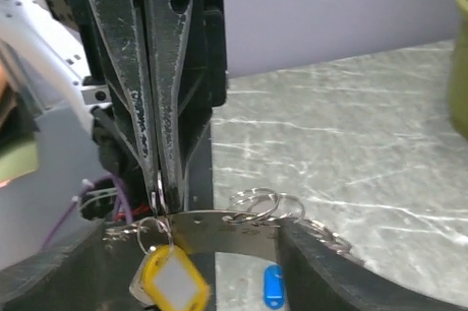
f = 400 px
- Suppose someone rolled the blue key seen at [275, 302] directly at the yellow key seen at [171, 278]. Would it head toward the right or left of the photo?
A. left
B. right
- A
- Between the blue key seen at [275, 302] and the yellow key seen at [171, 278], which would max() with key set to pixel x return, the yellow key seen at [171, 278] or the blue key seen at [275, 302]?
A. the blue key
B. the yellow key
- A
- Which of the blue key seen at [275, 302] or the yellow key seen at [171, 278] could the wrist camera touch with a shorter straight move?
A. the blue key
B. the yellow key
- B
